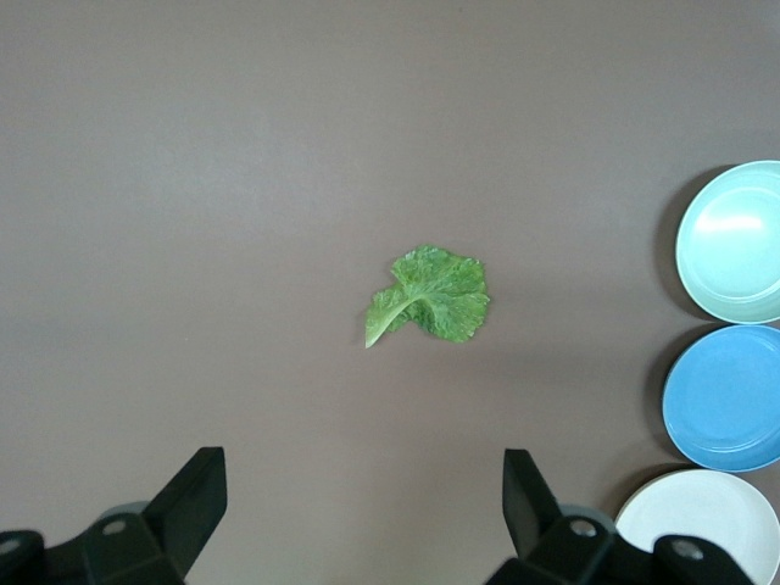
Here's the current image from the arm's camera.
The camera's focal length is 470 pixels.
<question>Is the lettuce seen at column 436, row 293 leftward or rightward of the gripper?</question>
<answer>Right.</answer>
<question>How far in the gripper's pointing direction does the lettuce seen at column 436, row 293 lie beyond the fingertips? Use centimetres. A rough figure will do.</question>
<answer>43 centimetres.</answer>
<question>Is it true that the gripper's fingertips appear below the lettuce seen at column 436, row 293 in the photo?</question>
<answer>Yes.</answer>
